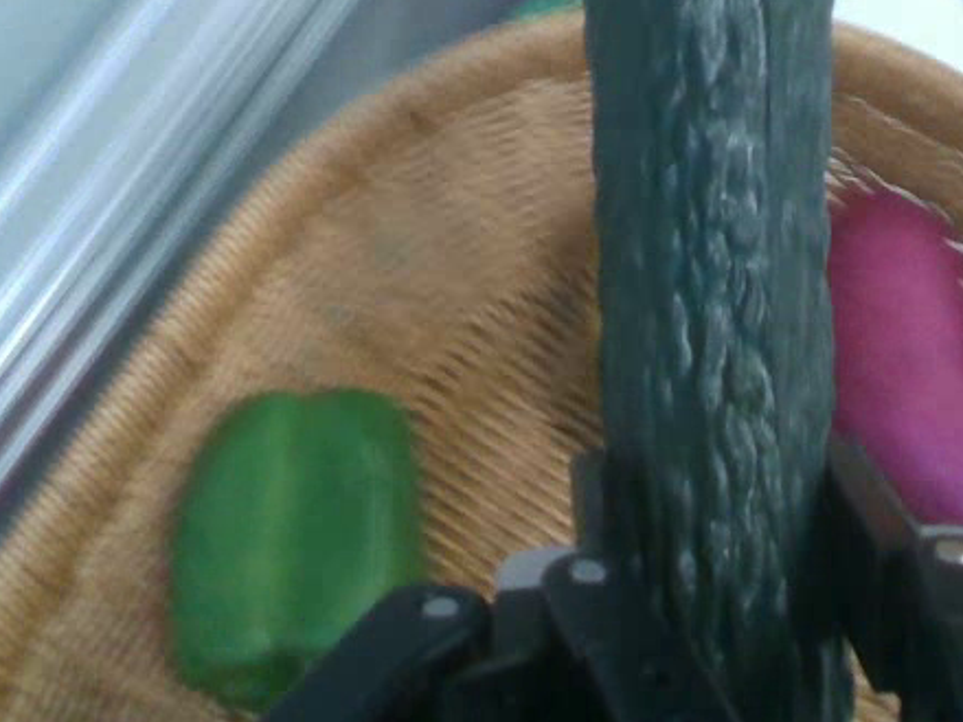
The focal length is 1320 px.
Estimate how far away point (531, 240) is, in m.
0.386
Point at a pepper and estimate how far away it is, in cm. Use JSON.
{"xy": [297, 534], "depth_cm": 33.7}
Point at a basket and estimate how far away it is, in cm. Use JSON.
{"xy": [409, 260], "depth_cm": 38.0}
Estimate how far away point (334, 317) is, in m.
0.379
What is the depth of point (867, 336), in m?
0.352
